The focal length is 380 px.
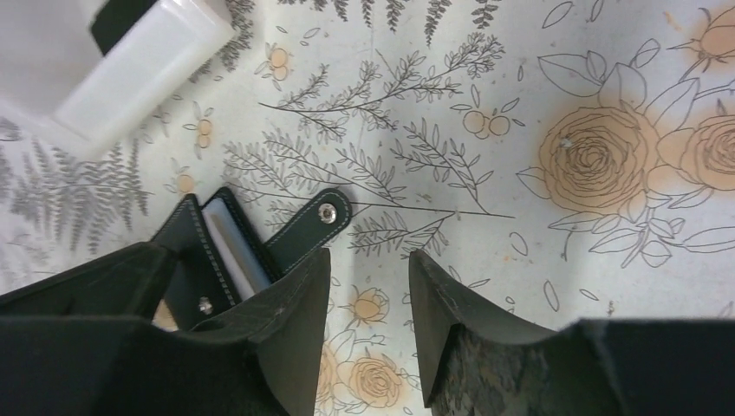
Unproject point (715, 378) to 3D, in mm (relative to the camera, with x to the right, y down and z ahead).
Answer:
(28, 14, 30)

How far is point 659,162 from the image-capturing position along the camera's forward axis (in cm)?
13.5

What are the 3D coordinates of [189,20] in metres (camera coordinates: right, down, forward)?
(-0.079, -0.083, 0.161)

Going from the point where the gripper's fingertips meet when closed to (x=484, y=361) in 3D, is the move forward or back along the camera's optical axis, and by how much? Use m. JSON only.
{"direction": "back", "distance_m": 0.099}

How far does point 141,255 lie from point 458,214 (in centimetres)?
13.7

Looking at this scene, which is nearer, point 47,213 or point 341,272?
point 341,272

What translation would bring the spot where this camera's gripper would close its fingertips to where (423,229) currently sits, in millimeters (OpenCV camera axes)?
(25, -11, 21)

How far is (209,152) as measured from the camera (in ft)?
0.70

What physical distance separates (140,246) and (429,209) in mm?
126

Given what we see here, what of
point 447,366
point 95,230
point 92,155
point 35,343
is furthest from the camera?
point 95,230

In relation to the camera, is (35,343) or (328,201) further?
(328,201)

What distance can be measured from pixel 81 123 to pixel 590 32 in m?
0.24

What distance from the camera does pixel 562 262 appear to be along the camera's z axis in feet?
0.49

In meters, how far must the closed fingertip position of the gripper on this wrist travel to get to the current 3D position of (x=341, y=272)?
0.04

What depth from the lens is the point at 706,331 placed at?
1.29 inches

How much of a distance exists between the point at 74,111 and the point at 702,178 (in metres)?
0.28

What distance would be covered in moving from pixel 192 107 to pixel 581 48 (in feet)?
0.65

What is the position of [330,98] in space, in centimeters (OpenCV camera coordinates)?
(-2.0, -5.5, 18.2)

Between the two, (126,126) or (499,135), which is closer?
(499,135)

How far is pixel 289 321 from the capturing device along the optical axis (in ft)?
0.26

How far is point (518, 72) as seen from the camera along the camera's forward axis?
0.15 metres

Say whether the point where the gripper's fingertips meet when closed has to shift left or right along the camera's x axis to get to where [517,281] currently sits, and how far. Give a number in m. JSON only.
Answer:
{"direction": "right", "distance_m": 0.062}

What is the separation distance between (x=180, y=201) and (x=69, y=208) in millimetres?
111

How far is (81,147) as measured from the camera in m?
0.20

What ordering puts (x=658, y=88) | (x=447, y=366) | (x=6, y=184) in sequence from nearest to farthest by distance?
(x=447, y=366) < (x=658, y=88) < (x=6, y=184)

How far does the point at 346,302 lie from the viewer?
0.620 feet

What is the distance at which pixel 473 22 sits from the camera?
155 millimetres
